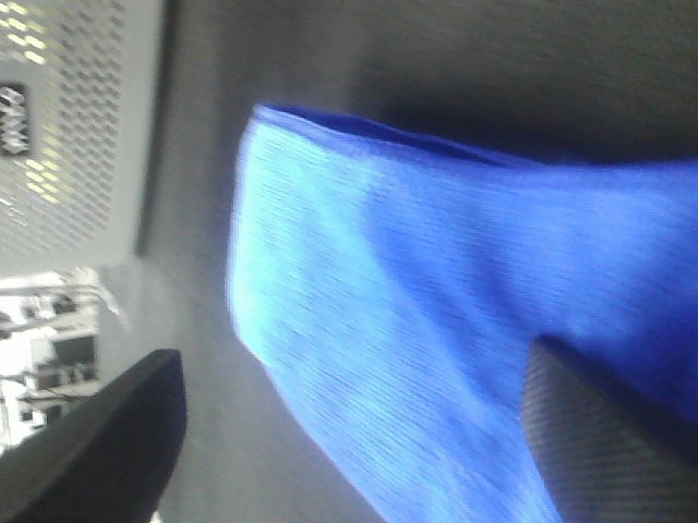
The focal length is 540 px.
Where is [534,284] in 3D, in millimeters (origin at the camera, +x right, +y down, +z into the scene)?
(41, 9, 122)

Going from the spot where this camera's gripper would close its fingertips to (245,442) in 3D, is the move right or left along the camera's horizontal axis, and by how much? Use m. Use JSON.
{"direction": "left", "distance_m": 0.062}

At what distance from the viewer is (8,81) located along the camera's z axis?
31.5 cm

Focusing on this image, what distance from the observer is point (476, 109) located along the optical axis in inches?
6.26

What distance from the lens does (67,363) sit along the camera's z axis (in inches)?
90.32

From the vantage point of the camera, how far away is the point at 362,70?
0.652 ft

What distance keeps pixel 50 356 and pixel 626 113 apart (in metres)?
2.556

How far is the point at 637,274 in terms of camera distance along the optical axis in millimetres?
104

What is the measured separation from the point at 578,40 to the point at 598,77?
0.011 meters

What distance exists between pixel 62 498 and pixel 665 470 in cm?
7.8

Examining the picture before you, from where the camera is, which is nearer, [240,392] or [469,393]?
[469,393]

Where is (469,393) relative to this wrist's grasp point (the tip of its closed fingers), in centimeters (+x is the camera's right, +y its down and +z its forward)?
(3.0, 0.7, 1.7)

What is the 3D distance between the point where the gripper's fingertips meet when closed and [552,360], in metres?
0.043

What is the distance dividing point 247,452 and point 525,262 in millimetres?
259

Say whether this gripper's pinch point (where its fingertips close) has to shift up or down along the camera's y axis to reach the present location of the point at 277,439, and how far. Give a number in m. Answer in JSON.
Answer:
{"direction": "down", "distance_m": 0.075}

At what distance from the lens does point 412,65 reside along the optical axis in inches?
7.02

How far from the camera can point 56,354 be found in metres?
2.281

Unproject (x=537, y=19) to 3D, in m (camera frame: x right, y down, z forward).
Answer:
(0.048, -0.057, 0.140)

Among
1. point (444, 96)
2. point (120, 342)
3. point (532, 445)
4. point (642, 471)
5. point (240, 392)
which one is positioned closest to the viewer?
point (642, 471)

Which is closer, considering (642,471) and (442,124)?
(642,471)

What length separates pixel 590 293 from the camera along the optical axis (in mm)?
112

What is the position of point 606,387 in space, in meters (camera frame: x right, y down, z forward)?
(0.044, 0.025, 0.093)

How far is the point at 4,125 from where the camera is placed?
0.328 m

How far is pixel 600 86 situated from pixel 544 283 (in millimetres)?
50

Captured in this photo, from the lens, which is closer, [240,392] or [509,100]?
[509,100]

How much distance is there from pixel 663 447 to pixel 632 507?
12 mm

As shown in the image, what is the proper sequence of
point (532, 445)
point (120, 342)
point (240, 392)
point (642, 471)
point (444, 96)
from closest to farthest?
1. point (642, 471)
2. point (532, 445)
3. point (444, 96)
4. point (240, 392)
5. point (120, 342)
